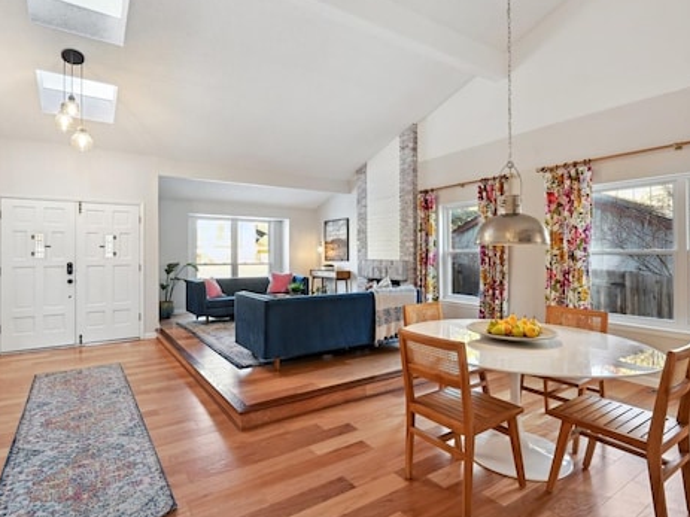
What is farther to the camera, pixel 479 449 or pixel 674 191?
pixel 674 191

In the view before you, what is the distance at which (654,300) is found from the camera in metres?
4.01

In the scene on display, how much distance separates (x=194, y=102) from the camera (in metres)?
4.74

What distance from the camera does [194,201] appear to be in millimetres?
8037

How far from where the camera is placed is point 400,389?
12.5 ft

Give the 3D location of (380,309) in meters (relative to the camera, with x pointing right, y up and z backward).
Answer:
(0.41, -0.60, -4.66)

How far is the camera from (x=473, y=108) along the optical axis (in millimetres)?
5313

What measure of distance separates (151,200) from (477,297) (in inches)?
194

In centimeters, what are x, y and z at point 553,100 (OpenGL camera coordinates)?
(234, 179, -447)

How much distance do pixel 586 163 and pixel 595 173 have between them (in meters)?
0.16

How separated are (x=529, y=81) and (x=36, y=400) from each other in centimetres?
607

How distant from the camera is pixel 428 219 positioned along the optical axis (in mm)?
5921

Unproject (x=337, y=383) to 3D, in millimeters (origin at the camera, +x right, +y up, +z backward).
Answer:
(-78, -1114, -3510)

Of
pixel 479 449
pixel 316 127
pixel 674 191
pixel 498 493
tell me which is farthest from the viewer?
pixel 316 127

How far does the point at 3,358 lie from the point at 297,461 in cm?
432

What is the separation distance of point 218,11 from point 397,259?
4339 millimetres

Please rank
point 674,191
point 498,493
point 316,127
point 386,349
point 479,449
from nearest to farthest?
point 498,493, point 479,449, point 674,191, point 386,349, point 316,127

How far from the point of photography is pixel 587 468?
2.48m

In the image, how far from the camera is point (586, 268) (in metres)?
4.19

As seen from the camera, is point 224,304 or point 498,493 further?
point 224,304

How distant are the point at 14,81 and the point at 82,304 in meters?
2.79

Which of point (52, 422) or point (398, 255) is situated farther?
point (398, 255)

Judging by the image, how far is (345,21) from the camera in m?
3.59
